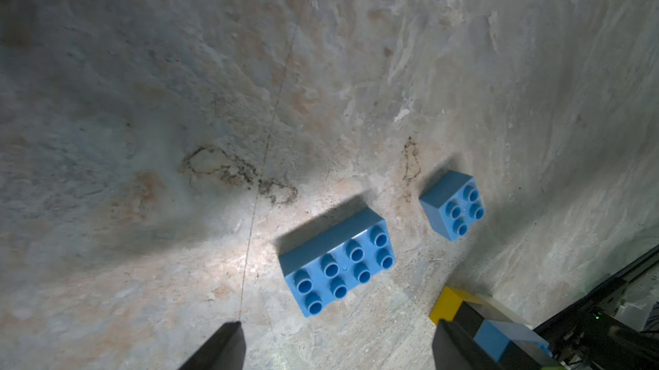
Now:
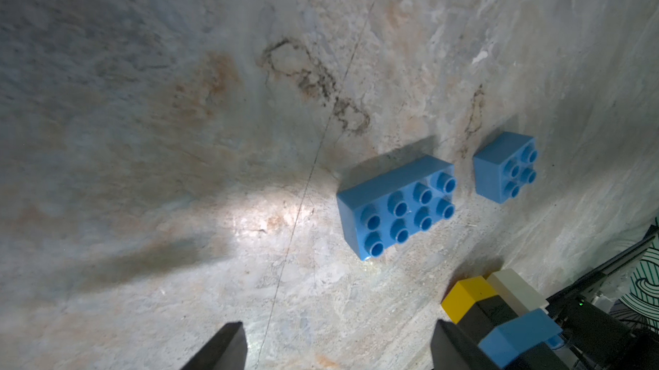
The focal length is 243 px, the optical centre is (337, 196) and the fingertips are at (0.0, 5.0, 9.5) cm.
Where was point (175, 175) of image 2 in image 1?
[122, 269]
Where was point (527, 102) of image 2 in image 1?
[469, 139]
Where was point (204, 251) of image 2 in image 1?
[159, 325]
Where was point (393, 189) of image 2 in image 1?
[324, 252]
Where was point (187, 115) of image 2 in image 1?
[125, 222]
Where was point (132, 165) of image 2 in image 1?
[84, 268]
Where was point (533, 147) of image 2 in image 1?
[474, 186]
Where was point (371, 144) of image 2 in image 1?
[304, 210]
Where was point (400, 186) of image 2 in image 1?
[332, 247]
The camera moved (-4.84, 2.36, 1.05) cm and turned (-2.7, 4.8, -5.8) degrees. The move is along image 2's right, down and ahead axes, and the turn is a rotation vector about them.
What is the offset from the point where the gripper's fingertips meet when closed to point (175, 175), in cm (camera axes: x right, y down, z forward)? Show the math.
In image 1: (122, 269)
Lens distortion: small
With the camera's turn undone = (122, 269) rotated by (2.7, -4.8, 5.8) degrees = (79, 238)
Parallax in x = 79 - 175 = -96 px
Pixels from centre = 79 - 337 = -258 px
Depth = (focal length * move right - pixels from centre * move ahead) / parallax = (243 * (-4.84) - (-258) * 1.05) / (-96) = (-1176.12 - (-270.9)) / (-96) = -905.22 / (-96) = 9.4 cm
Right of the camera = (x - centre x) * depth / focal length = (175 - 337) * 9.4 / 243 = -6.3 cm
Down from the camera = (y - centre y) * depth / focal length = (175 - 196) * 9.4 / 243 = -0.8 cm
From the fingertips = (right, down, depth) - fingertips = (-6.3, -0.8, 9.4) - (0.0, 5.0, 9.5) = (-6.3, -5.8, -0.1) cm
Would the fingertips close on that exact spot? no
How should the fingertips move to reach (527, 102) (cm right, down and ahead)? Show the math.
In image 1: (469, 139)
Lens distortion: small
With the camera's turn undone = (469, 139) rotated by (2.7, -4.8, 5.8) degrees = (450, 142)
Parallax in x = 450 - 527 = -77 px
Pixels from centre = 450 - 337 = 113 px
Depth = (focal length * move right - pixels from centre * move ahead) / parallax = (243 * (-4.84) - 113 * 1.05) / (-77) = (-1176.12 - 118.65) / (-77) = -1294.77 / (-77) = 16.8 cm
Right of the camera ≈ 13.2 cm
Down from the camera ≈ -6.1 cm
From the fingertips = (right, down, depth) - fingertips = (13.2, -6.1, 16.8) - (0.0, 5.0, 9.5) = (13.2, -11.1, 7.3) cm
Would the fingertips close on that exact spot? no
